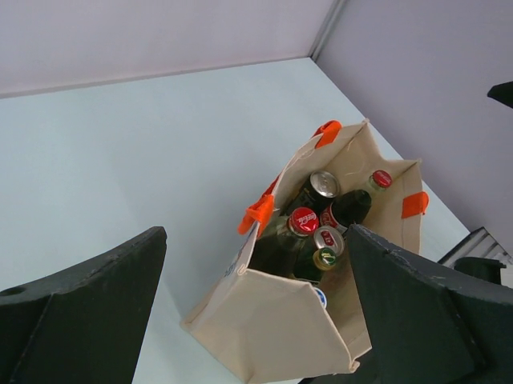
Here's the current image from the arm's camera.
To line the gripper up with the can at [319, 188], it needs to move 0.101m to the right.
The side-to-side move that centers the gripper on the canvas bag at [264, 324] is 0.008m to the right.
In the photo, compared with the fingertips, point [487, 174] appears higher.
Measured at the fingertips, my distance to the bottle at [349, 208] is 0.349m.
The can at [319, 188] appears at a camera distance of 0.510m.
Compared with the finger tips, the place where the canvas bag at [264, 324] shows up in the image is lower.
